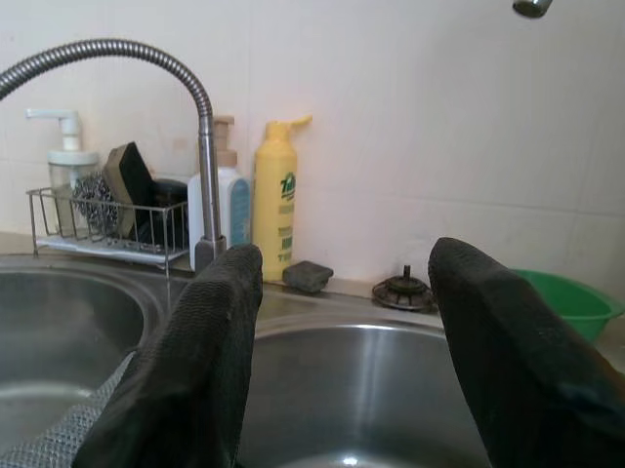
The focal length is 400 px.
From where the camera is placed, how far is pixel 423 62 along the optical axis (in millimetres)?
428

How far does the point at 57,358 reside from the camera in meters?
0.482

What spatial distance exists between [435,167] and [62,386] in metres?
0.522

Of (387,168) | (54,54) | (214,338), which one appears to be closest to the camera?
(214,338)

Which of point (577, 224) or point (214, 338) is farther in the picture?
point (577, 224)

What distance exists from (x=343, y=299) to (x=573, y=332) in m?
0.396

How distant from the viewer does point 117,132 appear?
0.527m

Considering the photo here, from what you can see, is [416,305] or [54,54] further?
[416,305]

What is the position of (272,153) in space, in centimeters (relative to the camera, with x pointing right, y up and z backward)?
(-4.5, 8.3, -44.4)

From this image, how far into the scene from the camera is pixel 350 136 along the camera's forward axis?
460 mm

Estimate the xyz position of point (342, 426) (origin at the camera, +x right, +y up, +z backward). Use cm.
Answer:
(2.9, -20.1, -39.5)

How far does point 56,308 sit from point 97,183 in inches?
6.34

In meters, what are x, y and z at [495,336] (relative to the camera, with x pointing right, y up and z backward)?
(0.031, -0.018, -0.066)

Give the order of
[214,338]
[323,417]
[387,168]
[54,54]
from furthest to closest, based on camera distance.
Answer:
[387,168] → [323,417] → [54,54] → [214,338]

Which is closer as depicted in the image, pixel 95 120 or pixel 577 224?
pixel 577 224

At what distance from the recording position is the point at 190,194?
456 mm

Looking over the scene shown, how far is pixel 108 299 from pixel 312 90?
341 mm

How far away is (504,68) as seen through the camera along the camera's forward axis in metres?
0.413

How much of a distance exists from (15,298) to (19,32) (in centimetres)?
35.7

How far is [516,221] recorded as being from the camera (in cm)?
44.3

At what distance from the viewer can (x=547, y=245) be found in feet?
1.446

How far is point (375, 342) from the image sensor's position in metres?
0.392

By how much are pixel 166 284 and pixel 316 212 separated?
0.197 metres
